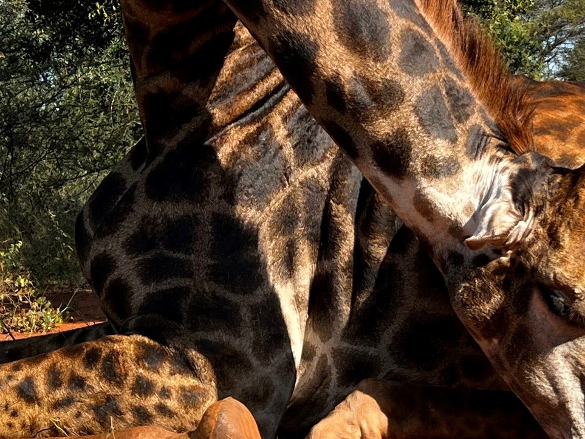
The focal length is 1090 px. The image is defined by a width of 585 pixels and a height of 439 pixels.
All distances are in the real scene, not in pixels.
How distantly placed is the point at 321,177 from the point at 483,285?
1.14 m

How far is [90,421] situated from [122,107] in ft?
42.6

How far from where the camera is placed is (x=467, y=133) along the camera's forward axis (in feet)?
10.5

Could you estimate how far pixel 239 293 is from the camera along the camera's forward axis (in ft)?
13.1

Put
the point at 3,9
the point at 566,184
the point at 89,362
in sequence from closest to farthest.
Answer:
the point at 566,184 < the point at 89,362 < the point at 3,9

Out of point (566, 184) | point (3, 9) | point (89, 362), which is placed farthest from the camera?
point (3, 9)

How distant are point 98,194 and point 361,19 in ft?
5.31

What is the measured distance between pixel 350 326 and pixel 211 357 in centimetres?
53

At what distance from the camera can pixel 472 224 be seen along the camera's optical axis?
3175 mm

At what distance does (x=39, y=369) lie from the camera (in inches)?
157

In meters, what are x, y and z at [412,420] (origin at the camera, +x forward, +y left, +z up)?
(3.64, -0.41, -0.68)

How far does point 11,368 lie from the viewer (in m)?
4.03

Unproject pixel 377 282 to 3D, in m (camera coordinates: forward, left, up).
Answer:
(4.01, -0.31, -0.23)

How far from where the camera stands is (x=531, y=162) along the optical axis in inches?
127

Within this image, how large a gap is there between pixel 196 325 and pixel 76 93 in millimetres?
12831

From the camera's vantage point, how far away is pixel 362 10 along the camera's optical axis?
3208 mm

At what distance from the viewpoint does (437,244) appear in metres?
3.29

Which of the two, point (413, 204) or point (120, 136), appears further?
point (120, 136)

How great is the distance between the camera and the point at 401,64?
3.20 metres

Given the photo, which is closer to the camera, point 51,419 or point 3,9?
point 51,419

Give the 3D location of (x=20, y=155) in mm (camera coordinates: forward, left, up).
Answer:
(15953, 3838, 894)

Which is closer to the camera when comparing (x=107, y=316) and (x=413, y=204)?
(x=413, y=204)

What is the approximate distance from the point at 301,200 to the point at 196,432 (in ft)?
3.30
